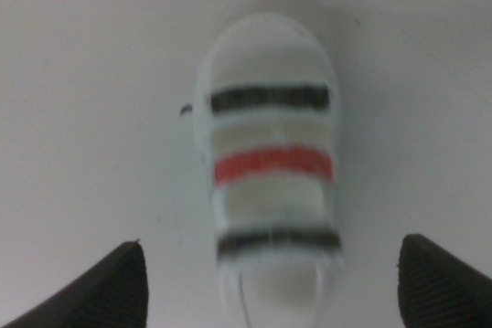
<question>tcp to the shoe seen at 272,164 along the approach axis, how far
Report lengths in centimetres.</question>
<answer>3.3</answer>
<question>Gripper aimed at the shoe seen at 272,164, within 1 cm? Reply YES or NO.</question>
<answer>NO.</answer>
